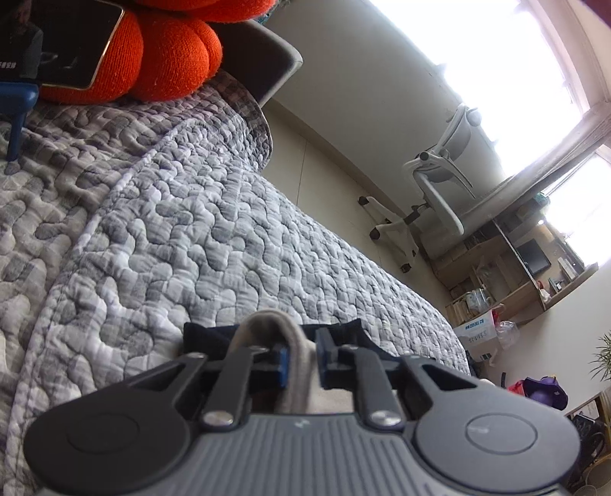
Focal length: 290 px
Q: Measure how far the surface at (433, 246) and the surface at (382, 121) are from each other. Round it. Use a full sentence.
A: The surface at (433, 246) and the surface at (382, 121) sit about 115 cm from each other.
Q: Depth of the surface at (433, 246) minus depth of the surface at (382, 121)? Round it. Use a full sentence.
A: Seen from the camera, the surface at (433, 246) lies further off than the surface at (382, 121) by about 44 cm.
Q: the depth at the surface at (189, 126)? Round it. Use a full sentence.
A: The surface at (189, 126) lies at roughly 29 cm from the camera.
Q: the surface at (362, 189) further than 100 cm from cam
A: yes
